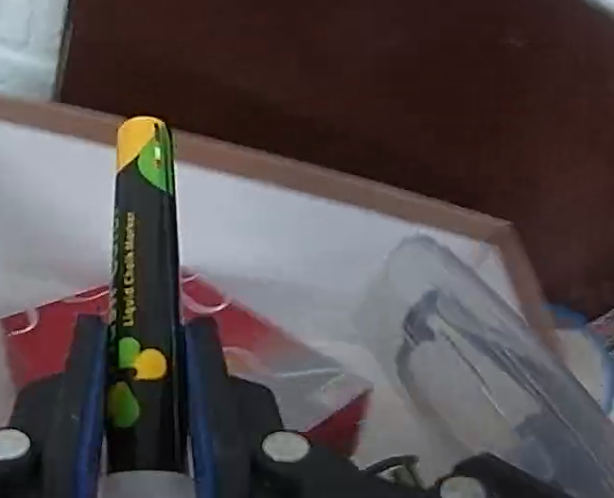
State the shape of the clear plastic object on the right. Roughly cylindrical
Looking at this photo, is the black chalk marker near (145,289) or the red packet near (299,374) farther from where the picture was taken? the red packet
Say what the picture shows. A gripper holds a black liquid chalk marker with a yellow and green end above a white-lined box containing a red item and a clear plastic object.
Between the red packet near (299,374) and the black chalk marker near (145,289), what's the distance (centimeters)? 13.8 centimeters
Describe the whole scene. A black and blue gripper holds an upright black liquid chalk marker decorated with green and yellow. Behind it is a box with a white interior and brown edges, holding a red item with clear plastic and a transparent cylindrical object. A dark reddish-brown surface fills the background.
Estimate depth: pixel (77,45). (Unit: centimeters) 25.5 centimeters
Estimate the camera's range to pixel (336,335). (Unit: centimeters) 33.8 centimeters
